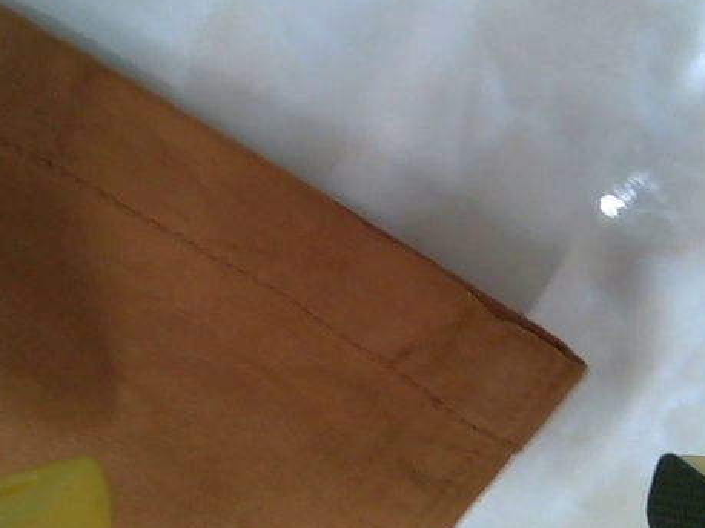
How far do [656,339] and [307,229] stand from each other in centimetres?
7.0

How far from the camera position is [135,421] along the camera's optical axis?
11.9 centimetres

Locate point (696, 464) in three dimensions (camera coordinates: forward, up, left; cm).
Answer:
(8.2, -2.8, -4.8)

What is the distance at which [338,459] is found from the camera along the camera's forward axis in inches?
4.76

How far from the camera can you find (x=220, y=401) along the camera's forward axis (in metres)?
0.118

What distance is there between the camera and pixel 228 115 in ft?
0.337

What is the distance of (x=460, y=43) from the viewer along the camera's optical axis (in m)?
0.098

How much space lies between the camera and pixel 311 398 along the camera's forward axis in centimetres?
11.7

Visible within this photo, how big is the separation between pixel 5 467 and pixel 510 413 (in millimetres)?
101

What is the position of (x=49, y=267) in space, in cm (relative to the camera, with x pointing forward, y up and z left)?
(11.0, -0.1, 5.4)

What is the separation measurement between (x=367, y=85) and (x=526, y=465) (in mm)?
82

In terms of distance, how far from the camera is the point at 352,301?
11.1cm

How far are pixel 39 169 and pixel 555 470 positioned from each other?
0.114m

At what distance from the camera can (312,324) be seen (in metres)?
0.113

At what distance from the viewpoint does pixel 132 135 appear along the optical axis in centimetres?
10.2

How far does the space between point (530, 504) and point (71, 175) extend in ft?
0.363

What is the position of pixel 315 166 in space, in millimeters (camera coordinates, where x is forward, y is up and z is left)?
(105, 17, 6)

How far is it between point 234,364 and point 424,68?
0.210 feet
